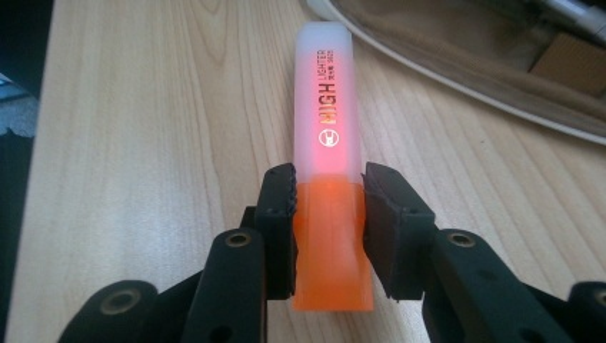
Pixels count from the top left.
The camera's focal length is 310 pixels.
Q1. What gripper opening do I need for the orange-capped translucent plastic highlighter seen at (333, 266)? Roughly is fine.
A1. 19 millimetres

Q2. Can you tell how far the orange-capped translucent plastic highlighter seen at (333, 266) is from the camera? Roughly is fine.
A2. 78 millimetres

